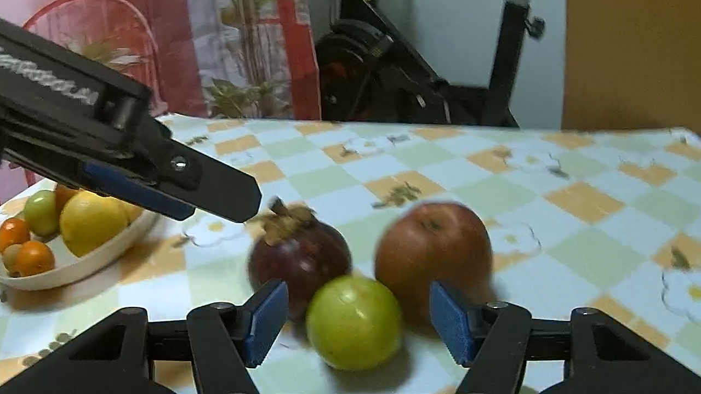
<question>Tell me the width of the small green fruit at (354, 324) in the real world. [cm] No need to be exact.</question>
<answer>4 cm</answer>
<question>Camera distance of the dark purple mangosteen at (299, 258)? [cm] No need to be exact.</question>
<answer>20 cm</answer>
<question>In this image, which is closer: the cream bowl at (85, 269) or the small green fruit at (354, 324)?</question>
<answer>The small green fruit</answer>
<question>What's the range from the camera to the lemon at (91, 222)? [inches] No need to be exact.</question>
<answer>10 in</answer>
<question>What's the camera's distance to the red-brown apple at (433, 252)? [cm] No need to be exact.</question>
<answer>19 cm</answer>
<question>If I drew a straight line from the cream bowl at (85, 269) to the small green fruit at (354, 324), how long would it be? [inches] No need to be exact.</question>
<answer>9 in</answer>
